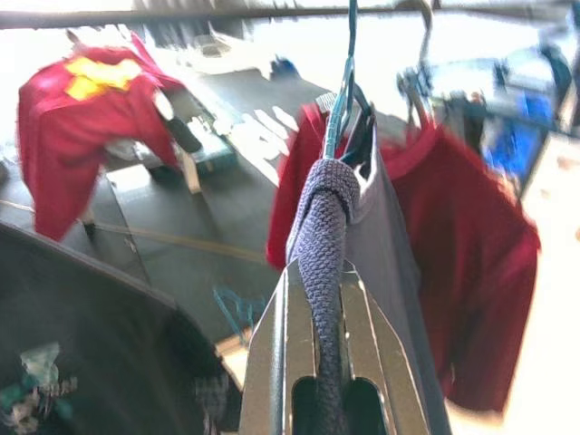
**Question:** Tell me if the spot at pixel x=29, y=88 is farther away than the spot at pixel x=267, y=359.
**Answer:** Yes.

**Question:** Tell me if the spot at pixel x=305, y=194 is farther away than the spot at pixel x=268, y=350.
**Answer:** Yes.

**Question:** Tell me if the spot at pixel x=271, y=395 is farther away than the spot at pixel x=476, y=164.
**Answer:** No.

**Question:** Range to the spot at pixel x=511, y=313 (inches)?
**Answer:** 16.0

